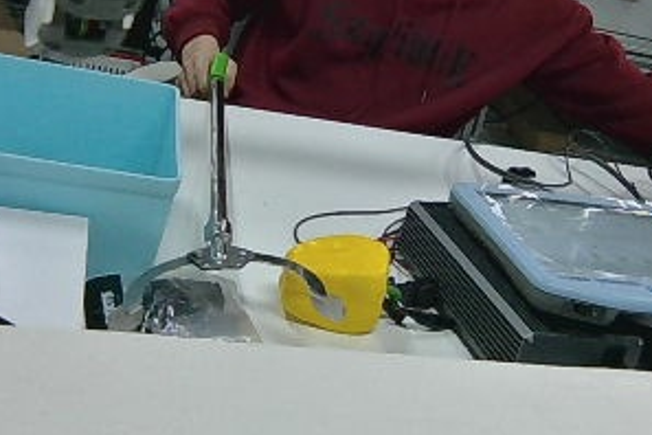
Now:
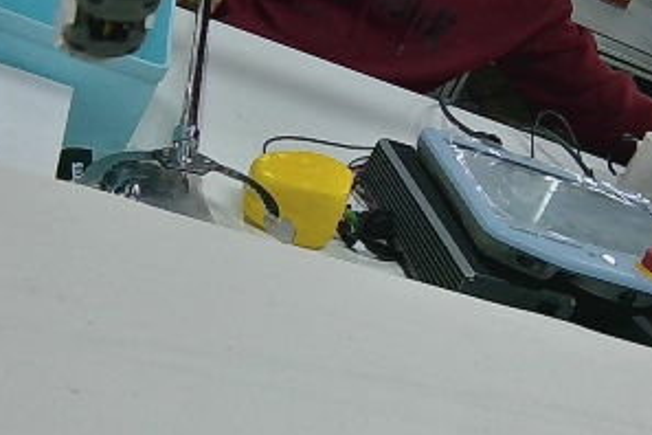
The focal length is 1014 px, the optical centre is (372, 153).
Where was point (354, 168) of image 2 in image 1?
[389, 236]
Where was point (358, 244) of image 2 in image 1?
[408, 320]
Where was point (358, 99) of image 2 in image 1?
[385, 159]
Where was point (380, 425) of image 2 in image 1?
out of view
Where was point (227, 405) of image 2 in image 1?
out of view
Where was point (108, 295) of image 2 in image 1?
out of view
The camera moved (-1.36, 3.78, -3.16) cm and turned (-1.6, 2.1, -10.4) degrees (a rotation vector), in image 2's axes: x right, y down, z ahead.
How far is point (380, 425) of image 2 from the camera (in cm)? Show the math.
Same point in image 1: out of view, so can't triangulate
Depth ≈ 56.0 cm
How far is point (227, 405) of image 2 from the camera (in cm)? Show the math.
Same point in image 1: out of view, so can't triangulate
Depth ≈ 51.8 cm
